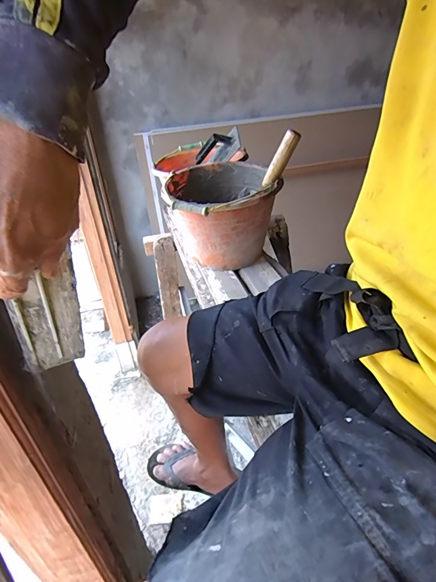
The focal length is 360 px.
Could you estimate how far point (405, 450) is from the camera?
0.309m

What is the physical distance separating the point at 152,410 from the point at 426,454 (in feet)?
6.020

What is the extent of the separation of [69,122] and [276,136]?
235.2cm

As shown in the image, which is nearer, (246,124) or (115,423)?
(115,423)

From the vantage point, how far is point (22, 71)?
8.28 inches

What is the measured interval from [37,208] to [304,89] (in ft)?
8.008

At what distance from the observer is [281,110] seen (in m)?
2.286

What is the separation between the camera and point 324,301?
0.454 m

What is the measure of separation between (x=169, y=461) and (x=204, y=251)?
56.1 cm

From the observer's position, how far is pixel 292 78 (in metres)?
2.190

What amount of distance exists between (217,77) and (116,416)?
2.054m

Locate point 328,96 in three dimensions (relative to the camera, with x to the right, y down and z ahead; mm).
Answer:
(711, -1252, 2300)

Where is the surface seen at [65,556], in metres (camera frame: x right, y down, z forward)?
(-0.248, 0.432, 0.580)

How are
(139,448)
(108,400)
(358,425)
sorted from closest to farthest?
(358,425), (139,448), (108,400)

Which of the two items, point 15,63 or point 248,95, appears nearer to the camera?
point 15,63

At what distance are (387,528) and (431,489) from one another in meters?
0.048

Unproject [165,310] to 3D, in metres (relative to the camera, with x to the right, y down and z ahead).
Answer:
(-0.196, 0.073, 1.329)

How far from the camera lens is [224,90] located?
2161mm

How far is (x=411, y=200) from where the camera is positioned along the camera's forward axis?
0.822ft

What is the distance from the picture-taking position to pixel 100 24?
24.0 cm

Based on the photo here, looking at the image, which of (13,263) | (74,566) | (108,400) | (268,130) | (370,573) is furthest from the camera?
(268,130)

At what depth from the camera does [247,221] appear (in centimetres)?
78.1

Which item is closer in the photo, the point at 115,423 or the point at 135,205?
the point at 115,423
